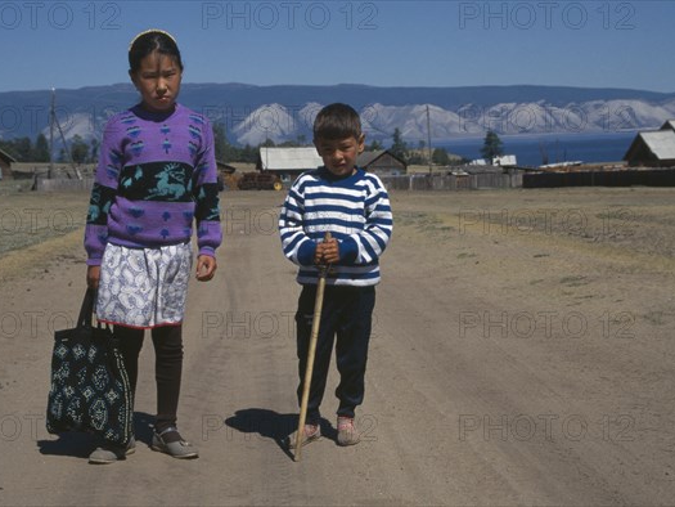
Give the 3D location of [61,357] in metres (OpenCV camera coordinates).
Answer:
(-1.44, 0.54, 5.35)

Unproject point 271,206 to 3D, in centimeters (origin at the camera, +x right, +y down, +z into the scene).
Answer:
(-285, -204, 4460)

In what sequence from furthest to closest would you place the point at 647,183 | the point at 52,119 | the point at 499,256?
1. the point at 52,119
2. the point at 647,183
3. the point at 499,256

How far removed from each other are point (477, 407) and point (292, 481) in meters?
2.00

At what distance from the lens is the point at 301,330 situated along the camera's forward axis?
5.65 m

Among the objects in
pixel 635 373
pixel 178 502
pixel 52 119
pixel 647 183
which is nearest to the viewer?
pixel 178 502

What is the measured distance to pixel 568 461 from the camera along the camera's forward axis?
5688mm

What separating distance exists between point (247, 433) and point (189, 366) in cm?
219

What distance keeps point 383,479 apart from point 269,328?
5089 millimetres

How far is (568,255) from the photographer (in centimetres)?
1546

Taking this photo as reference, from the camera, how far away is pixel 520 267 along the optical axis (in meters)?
14.3

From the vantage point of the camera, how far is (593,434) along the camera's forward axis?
6.23 meters

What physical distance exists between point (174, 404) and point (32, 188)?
229 ft

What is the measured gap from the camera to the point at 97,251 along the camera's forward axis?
17.0 ft

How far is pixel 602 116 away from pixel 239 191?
105 ft

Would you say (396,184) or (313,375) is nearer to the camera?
(313,375)

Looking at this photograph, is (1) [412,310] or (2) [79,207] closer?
(1) [412,310]

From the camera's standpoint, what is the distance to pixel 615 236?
68.5 feet

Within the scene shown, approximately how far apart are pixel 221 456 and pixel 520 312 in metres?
5.81

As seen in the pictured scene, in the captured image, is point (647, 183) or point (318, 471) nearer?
point (318, 471)

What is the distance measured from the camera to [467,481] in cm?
522

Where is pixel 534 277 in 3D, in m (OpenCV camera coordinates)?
(2.52, 0.30, 13.20)

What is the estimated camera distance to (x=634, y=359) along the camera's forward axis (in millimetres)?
8100
